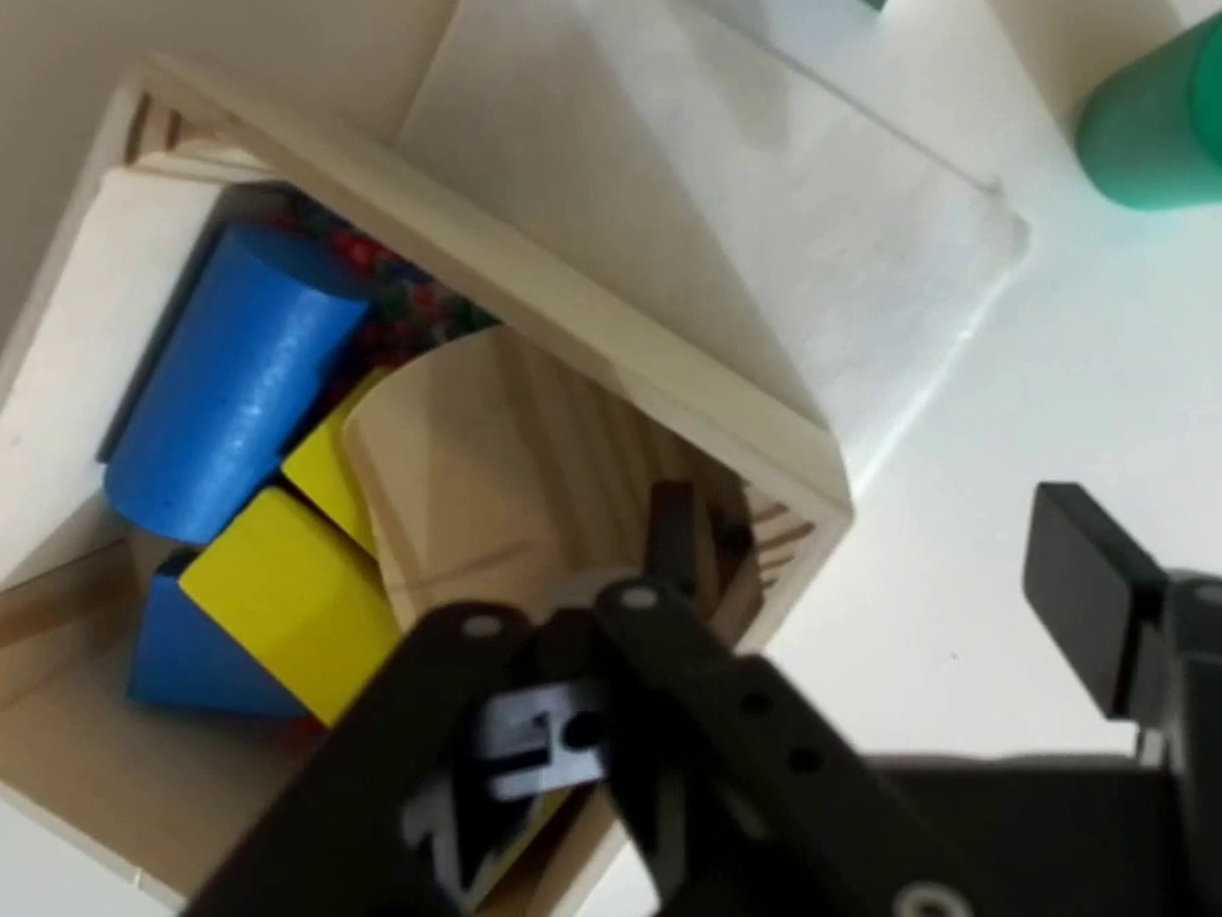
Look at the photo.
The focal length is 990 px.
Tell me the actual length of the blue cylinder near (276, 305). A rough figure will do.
Roughly 0.07 metres
